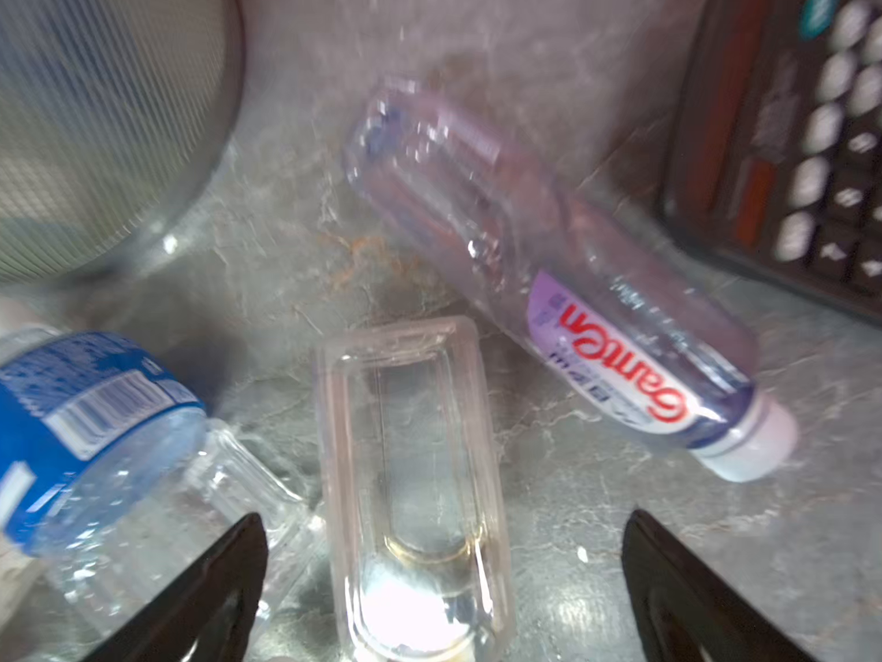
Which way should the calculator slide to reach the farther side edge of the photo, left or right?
left
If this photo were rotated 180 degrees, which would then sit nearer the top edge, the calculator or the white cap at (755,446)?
the white cap
